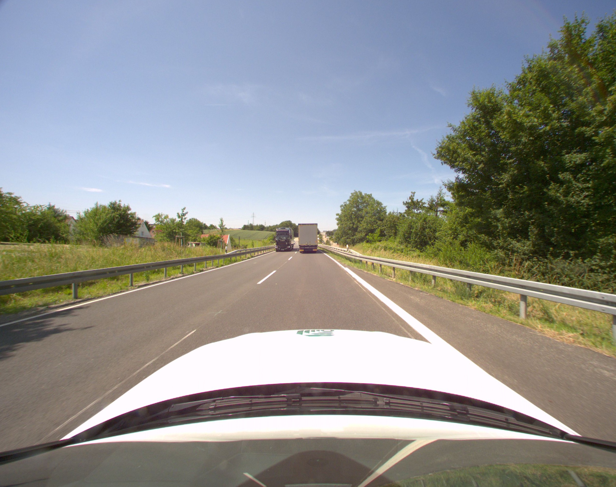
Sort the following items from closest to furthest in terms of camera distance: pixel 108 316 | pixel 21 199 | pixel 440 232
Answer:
1. pixel 108 316
2. pixel 440 232
3. pixel 21 199

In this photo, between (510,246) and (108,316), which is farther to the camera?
(510,246)

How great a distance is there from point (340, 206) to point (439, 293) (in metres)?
42.9

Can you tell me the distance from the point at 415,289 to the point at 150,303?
7.87 metres

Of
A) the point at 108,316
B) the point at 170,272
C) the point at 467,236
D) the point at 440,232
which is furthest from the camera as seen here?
the point at 440,232

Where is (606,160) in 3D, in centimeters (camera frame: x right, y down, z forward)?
(691, -189, 541)

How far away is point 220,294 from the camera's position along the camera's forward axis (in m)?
7.20

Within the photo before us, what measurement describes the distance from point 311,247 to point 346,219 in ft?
48.8

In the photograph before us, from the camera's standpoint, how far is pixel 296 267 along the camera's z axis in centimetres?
1411

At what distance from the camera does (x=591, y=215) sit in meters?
6.58

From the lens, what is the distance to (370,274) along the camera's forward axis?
11.1 m

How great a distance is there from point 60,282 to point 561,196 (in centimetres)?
1427

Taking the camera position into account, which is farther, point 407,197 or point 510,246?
point 407,197

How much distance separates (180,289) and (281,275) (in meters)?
4.24

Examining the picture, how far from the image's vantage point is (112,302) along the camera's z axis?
20.9 feet

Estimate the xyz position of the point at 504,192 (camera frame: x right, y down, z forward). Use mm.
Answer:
(7252, -1856, 8682)

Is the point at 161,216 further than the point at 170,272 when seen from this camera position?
Yes

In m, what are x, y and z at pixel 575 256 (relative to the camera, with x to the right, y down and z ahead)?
(8.15, 0.44, 7.15)

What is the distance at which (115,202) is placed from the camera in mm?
28050

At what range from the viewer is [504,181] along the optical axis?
8261 millimetres

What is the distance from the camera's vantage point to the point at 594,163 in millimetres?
6815

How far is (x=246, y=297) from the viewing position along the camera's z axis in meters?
6.72

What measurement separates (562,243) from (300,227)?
24.7 meters
